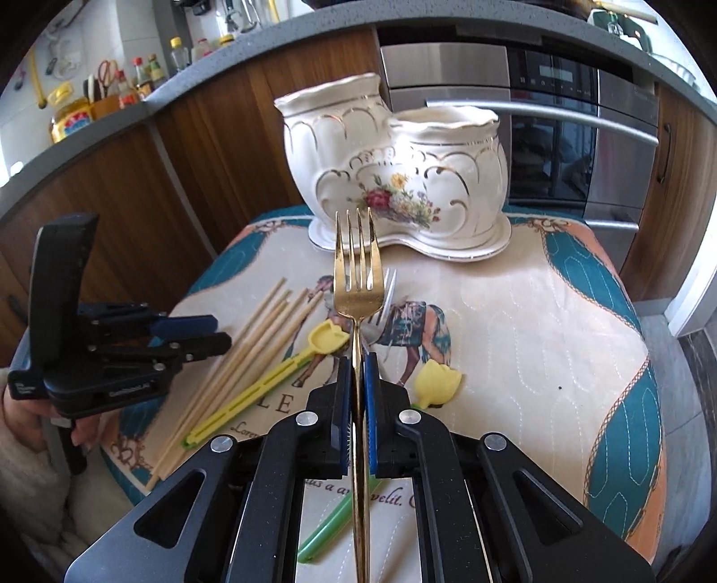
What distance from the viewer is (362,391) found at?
4.27 inches

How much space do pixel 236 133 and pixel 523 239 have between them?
0.49 meters

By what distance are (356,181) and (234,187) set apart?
1.388ft

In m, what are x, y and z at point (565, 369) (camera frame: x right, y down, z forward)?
(0.128, 0.045, 0.131)

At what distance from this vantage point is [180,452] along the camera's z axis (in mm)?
140

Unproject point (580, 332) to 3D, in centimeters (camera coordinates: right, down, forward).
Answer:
(15.3, 2.5, 14.3)

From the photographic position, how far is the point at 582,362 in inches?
5.10

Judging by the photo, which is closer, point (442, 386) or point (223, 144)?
point (442, 386)

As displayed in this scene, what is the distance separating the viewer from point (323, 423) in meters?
0.08

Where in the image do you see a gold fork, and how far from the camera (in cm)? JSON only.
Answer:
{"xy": [358, 302], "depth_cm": 13.9}

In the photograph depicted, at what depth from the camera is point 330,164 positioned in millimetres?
175

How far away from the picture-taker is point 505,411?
12.6 centimetres

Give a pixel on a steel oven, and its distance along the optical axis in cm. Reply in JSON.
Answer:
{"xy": [560, 112], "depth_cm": 26.8}

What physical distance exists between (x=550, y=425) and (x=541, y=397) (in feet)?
0.06

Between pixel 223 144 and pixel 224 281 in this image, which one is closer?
pixel 224 281

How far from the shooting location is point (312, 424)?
0.07 meters

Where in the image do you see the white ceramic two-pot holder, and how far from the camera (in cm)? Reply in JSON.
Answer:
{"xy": [395, 166], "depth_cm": 17.1}

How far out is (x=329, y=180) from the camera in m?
0.18

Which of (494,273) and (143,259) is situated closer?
(494,273)

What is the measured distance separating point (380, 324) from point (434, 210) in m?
0.09
